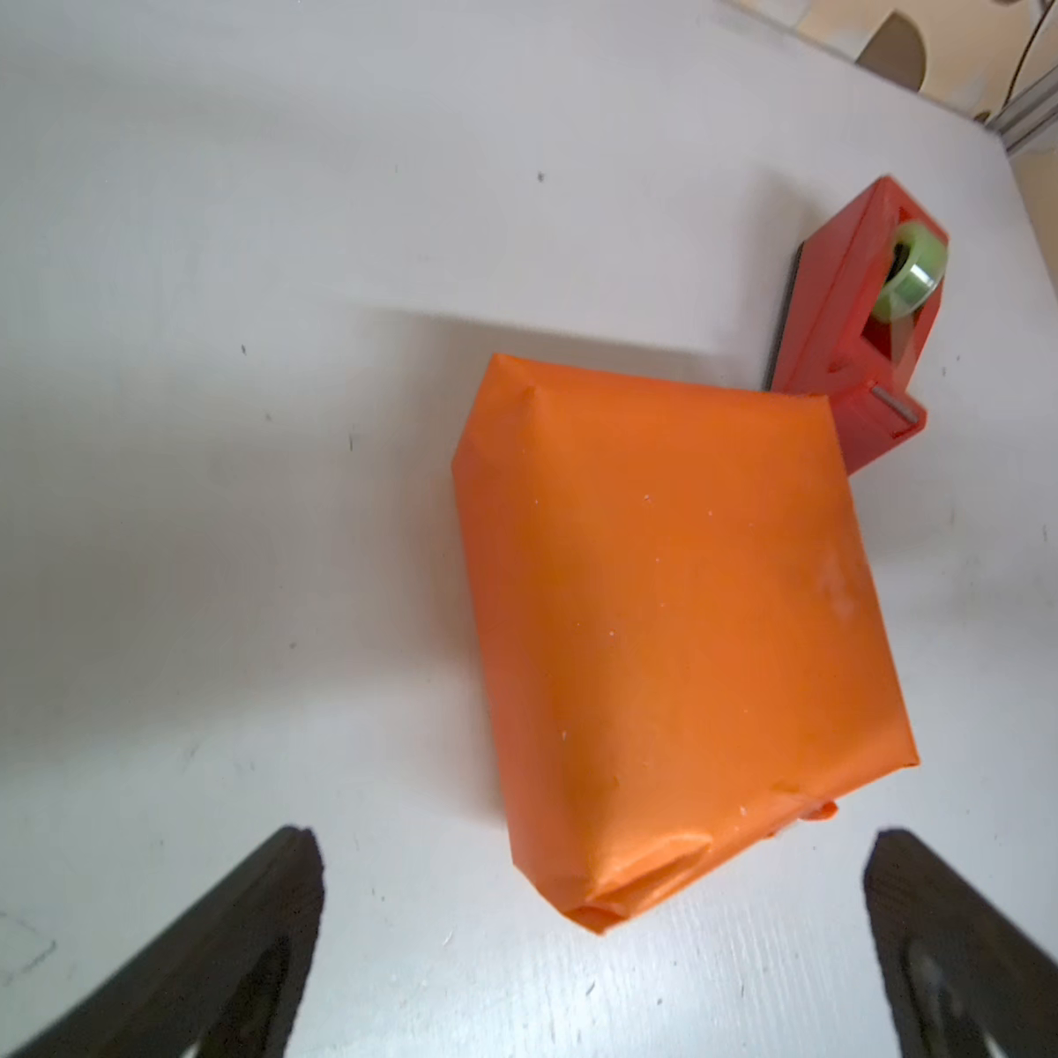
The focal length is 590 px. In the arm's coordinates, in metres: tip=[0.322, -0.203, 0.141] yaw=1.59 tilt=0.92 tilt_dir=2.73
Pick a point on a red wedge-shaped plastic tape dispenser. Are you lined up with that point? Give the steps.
Red wedge-shaped plastic tape dispenser: pixel (852, 311)
Spot straight below the gripper: (406, 811)
Error right in the image: about 0.189 m
Error up in the image: about 0.218 m
Image right, in the arm's axes = (cos(yaw), sin(yaw)) = (cos(1.59), sin(1.59)) = (-0.019, 1.000)
Image up, in the arm's axes = (-sin(yaw), cos(yaw)) = (-1.000, -0.019)
Move = error right * image right + error up * image up = 0.189 * (-0.019, 1.000) + 0.218 * (-1.000, -0.019) = (-0.222, 0.185) m
Target = tip + move = (0.322, -0.203) + (-0.222, 0.185) = (0.100, -0.018) m
Distance to move = sqrt((-0.222)^2 + 0.185^2) = 0.289 m
Lined up (within 0.02 m)? 0.289 >= 0.02, so no
